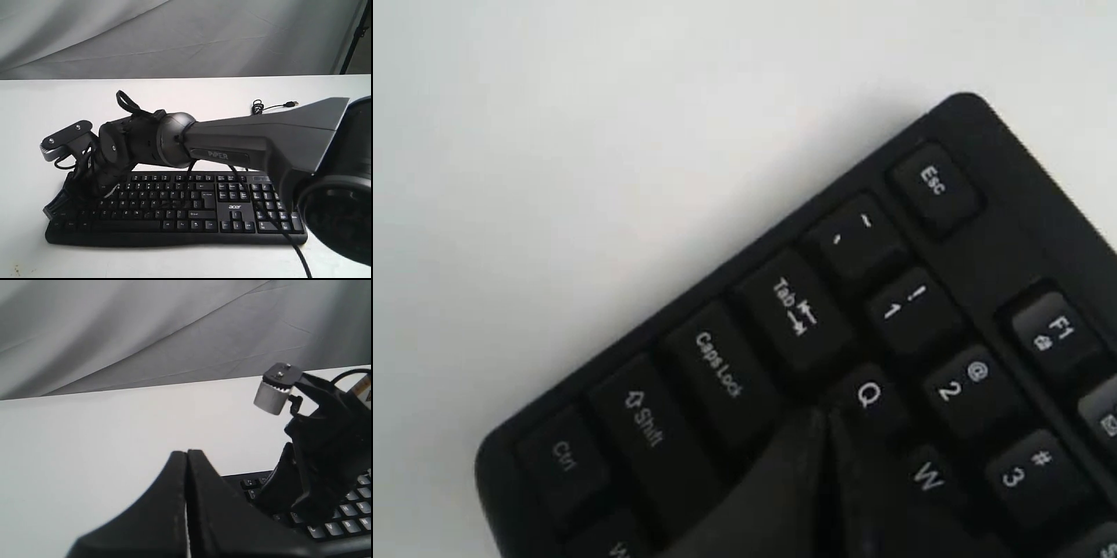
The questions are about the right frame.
> To get the tool pointing straight at the keyboard @ (1026, 455), which way do I go and by how much?
3.7 cm to the right and 0.3 cm up
> What depth does the camera see the keyboard @ (1026, 455) at?
approx. 12.6 cm
